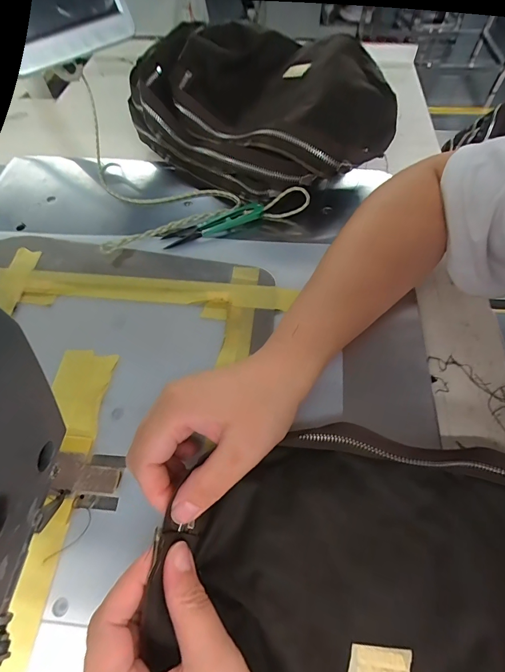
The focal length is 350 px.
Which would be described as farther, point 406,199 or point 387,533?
point 406,199

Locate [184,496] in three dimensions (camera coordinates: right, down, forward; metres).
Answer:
(-0.037, 0.086, 0.188)

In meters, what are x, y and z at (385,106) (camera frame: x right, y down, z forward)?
(0.130, -0.224, 0.341)

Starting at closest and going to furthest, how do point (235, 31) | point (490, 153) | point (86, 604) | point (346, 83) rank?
point (86, 604) < point (490, 153) < point (346, 83) < point (235, 31)

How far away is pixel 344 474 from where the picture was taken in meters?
0.23

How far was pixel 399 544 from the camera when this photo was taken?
21.1cm

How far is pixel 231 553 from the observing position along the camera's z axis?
0.19 meters

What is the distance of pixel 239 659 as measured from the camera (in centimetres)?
15.7

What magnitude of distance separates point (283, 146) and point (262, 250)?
101 millimetres

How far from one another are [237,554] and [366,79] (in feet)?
1.43

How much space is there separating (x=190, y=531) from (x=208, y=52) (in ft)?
1.56

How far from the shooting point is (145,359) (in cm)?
28.1

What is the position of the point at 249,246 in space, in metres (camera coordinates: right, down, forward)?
(-0.003, -0.087, 0.341)

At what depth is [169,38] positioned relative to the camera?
0.39 m

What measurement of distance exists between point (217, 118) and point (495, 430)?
41.1 centimetres

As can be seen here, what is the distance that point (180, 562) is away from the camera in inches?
7.09

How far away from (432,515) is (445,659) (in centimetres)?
6.9

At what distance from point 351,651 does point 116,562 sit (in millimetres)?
145

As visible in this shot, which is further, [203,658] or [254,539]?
[254,539]

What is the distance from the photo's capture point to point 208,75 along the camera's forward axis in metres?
0.41

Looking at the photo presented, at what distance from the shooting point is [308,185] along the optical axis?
0.35 metres

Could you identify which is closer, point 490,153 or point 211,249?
point 490,153

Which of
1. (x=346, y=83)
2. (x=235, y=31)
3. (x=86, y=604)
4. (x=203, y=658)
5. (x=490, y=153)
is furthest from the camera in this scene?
(x=235, y=31)
